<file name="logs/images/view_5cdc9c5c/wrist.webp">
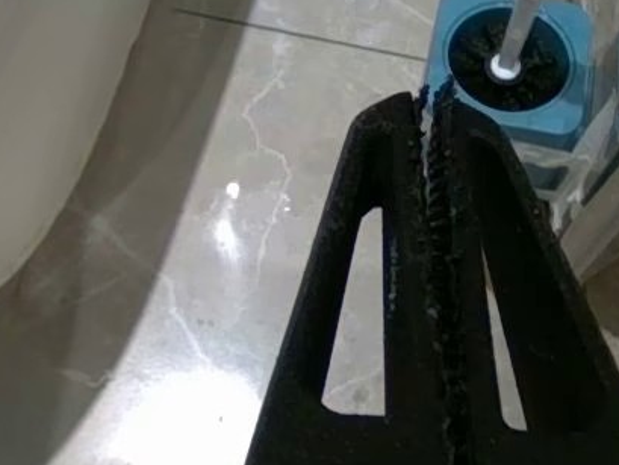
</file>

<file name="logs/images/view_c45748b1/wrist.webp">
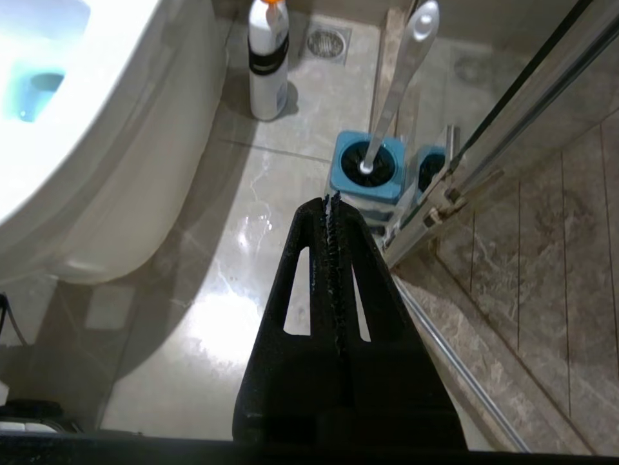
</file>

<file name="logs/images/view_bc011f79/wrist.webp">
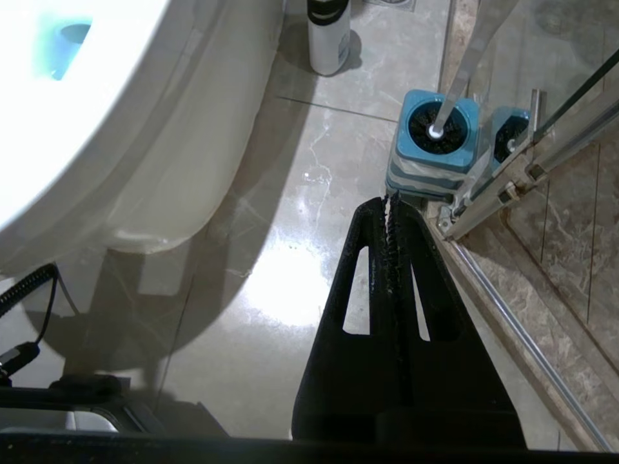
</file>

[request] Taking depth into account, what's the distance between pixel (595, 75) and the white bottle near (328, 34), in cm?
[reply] about 46.4 cm
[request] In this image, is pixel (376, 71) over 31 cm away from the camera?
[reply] yes
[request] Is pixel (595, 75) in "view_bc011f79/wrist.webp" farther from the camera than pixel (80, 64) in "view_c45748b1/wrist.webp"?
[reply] no
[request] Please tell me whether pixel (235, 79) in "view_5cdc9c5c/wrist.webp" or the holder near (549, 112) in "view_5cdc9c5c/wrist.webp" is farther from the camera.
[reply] pixel (235, 79) in "view_5cdc9c5c/wrist.webp"
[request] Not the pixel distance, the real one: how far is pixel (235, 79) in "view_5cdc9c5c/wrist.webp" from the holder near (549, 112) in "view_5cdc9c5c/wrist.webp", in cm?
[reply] about 29.7 cm
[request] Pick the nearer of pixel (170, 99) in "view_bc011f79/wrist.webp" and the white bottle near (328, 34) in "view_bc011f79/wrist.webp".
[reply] pixel (170, 99) in "view_bc011f79/wrist.webp"
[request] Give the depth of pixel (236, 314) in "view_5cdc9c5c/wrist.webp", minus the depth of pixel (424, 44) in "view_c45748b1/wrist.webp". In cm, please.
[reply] 37.9 cm
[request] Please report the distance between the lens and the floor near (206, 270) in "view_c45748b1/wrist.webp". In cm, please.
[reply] about 70.0 cm
